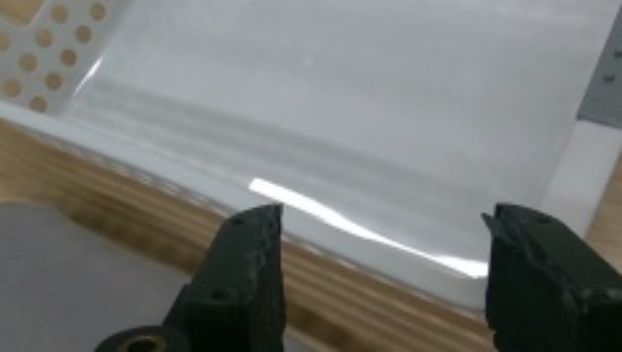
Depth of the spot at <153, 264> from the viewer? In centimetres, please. Somewhere near 20.7 cm.
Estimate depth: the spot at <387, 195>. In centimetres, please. The spot at <387, 195> sits about 21.2 cm away.
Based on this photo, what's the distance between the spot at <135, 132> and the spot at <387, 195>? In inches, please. Around 5.2 in.
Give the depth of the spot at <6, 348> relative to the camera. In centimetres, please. Around 20.5 cm.
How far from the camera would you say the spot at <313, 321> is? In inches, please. Approximately 8.0 in.
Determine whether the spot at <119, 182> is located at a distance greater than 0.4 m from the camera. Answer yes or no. no
